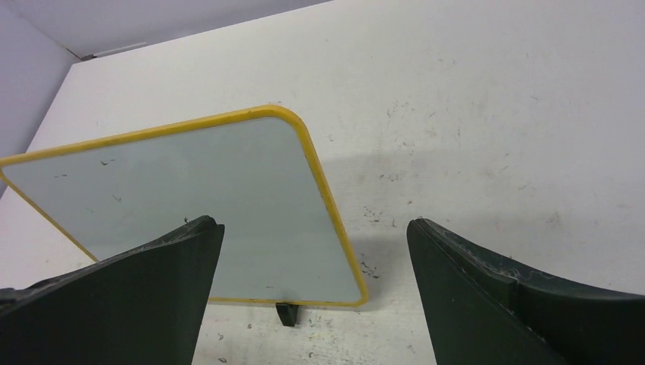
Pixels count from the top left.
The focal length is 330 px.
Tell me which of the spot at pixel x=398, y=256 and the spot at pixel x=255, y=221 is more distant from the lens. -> The spot at pixel x=398, y=256
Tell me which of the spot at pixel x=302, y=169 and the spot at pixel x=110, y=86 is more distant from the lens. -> The spot at pixel x=110, y=86
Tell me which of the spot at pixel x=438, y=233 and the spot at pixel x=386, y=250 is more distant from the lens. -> The spot at pixel x=386, y=250
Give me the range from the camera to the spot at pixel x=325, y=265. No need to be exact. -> About 0.27 meters
